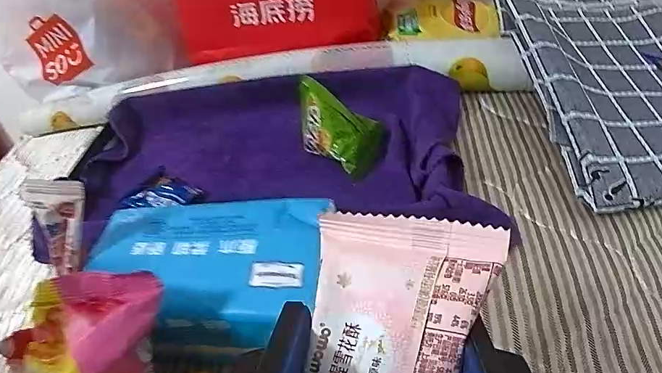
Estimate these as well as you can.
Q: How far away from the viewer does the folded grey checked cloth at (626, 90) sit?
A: ~14.9 in.
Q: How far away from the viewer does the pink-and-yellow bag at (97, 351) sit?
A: ~6.2 in.
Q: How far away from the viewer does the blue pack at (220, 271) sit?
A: ~8.7 in.
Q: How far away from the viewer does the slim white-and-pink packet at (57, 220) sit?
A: ~8.3 in.
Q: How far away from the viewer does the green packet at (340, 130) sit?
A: ~13.8 in.
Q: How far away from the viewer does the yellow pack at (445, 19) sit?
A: ~19.8 in.
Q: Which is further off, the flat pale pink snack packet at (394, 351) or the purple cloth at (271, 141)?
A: The purple cloth.
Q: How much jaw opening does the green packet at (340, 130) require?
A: ~1.8 in.
